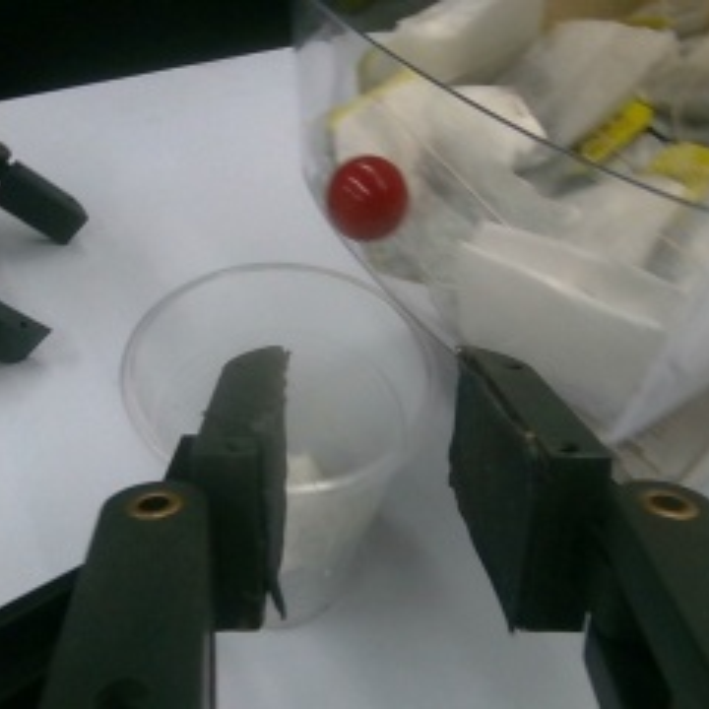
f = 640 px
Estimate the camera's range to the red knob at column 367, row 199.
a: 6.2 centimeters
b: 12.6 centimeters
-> b
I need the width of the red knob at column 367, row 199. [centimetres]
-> 1.6 centimeters.
